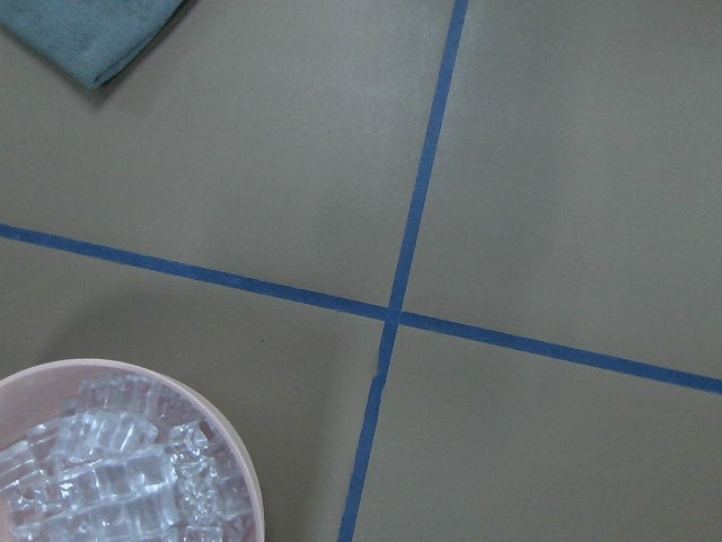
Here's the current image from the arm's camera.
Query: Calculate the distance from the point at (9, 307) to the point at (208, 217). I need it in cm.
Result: I get 16.3 cm.
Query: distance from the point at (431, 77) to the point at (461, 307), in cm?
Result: It comes to 17.8 cm.
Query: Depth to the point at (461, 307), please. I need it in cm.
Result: About 38.2 cm from the camera.
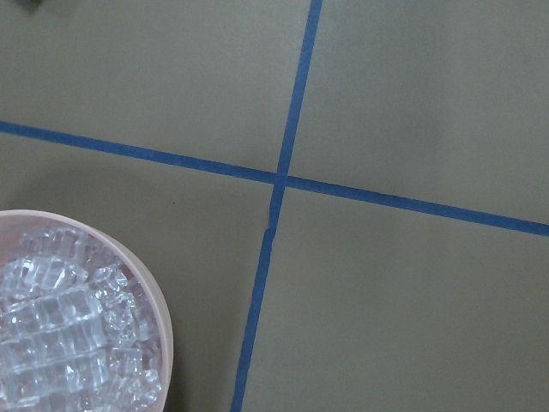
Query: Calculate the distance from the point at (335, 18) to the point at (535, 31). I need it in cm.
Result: I get 17.7 cm.
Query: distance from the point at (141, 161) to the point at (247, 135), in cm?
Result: It comes to 9.8 cm.
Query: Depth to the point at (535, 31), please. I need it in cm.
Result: About 34.9 cm from the camera.
